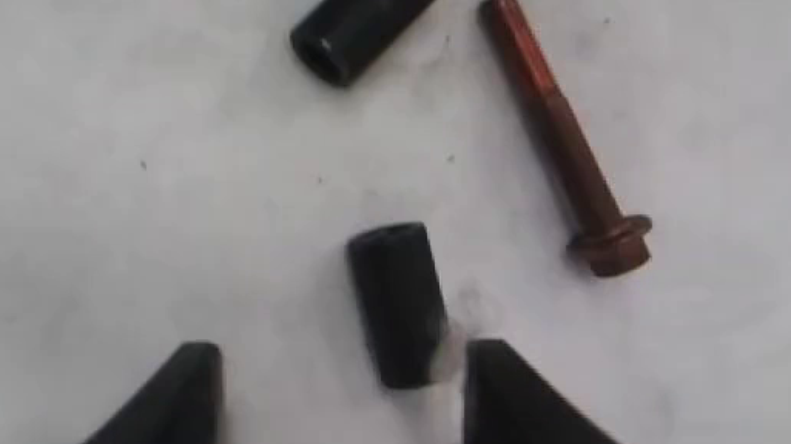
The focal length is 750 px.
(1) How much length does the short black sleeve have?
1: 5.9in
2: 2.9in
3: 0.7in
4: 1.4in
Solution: 4: 1.4in
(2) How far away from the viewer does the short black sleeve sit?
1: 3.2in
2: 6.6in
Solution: 2: 6.6in
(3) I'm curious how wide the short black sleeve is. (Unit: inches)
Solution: 0.7in.
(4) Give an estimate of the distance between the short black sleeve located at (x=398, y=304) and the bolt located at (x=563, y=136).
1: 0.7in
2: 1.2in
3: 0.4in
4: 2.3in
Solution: 4: 2.3in
